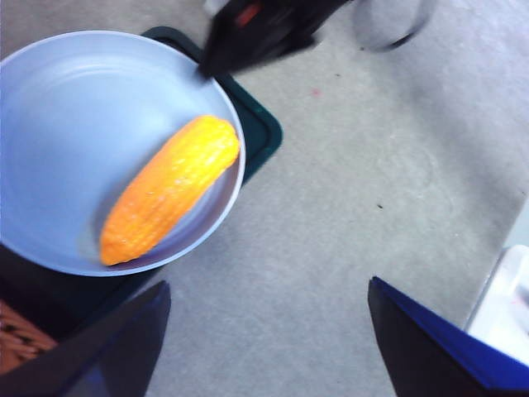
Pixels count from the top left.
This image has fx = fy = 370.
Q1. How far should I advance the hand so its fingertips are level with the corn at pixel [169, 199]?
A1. 14.5 cm

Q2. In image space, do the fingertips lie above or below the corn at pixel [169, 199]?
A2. below

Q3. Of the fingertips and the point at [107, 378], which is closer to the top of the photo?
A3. the fingertips

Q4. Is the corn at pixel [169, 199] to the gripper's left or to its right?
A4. left

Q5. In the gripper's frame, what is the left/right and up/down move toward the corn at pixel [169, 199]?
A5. left 7.3 cm, then down 2.3 cm

